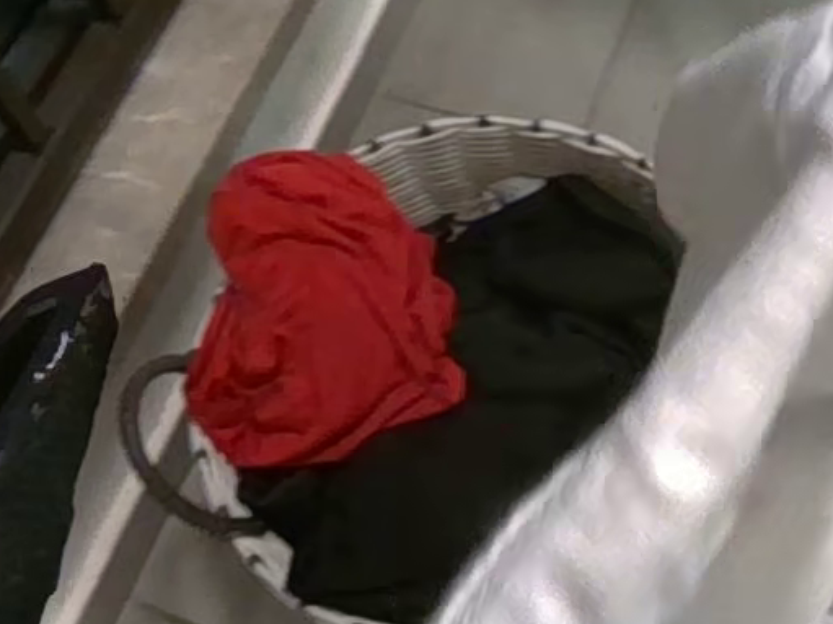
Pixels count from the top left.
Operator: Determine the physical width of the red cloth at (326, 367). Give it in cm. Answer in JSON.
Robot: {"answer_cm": 15.7}
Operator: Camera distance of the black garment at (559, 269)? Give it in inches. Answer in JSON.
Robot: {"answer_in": 27.1}
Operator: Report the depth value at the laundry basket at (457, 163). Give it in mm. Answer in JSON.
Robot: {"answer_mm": 752}
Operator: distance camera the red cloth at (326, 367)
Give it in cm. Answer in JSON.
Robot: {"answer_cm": 64.5}
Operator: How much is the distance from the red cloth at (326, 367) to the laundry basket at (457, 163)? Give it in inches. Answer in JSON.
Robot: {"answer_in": 7.8}
